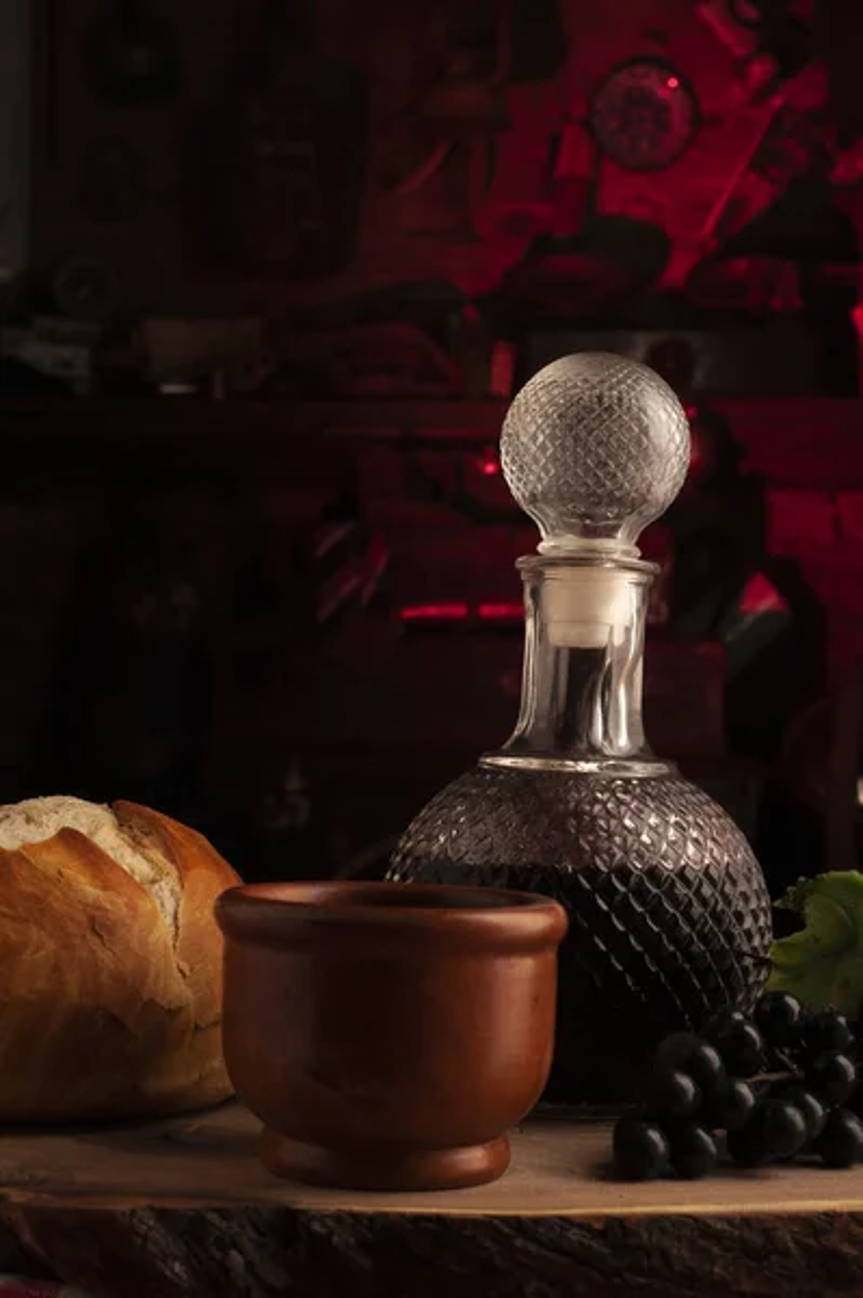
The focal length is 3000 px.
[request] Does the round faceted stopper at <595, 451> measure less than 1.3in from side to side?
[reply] Nope
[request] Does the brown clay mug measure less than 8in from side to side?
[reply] Yep
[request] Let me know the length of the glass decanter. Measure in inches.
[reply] 9.5
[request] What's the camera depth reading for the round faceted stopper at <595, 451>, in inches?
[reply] 39.5
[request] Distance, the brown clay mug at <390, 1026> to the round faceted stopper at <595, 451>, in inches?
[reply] 10.1
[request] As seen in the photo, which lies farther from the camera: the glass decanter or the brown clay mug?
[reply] glass decanter
